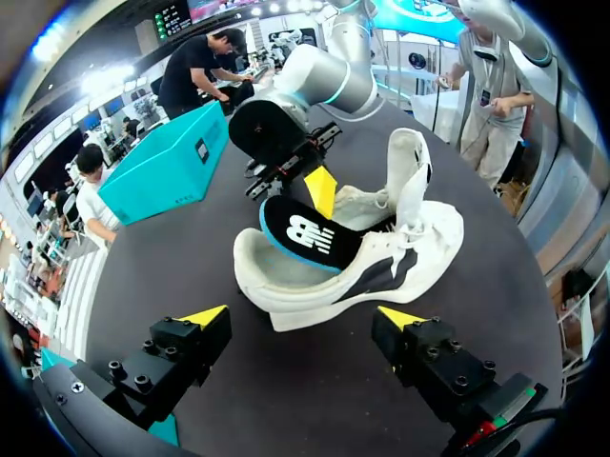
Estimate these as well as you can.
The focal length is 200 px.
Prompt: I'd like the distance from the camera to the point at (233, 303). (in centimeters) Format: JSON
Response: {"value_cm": 24.5}

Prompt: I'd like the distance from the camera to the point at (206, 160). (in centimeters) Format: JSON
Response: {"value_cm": 42.6}

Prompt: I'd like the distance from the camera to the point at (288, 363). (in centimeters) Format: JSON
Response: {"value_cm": 19.1}

